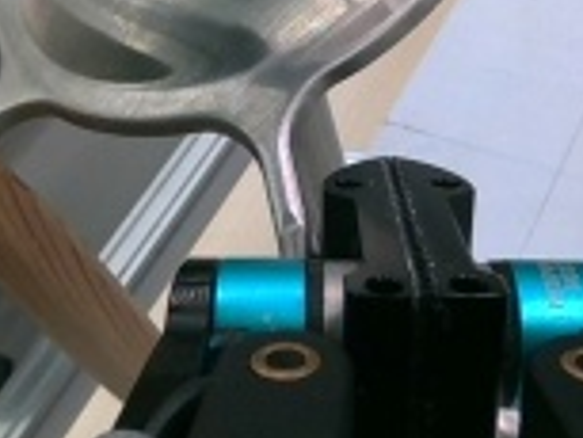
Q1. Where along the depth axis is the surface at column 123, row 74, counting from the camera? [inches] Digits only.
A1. 4.8

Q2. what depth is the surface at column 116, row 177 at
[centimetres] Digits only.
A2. 148.8

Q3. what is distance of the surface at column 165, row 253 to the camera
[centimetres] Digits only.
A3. 136.8

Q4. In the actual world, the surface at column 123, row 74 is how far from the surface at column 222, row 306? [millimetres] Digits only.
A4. 50

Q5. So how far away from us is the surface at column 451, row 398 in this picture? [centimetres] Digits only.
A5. 8.4

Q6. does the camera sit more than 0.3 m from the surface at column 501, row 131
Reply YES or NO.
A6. YES

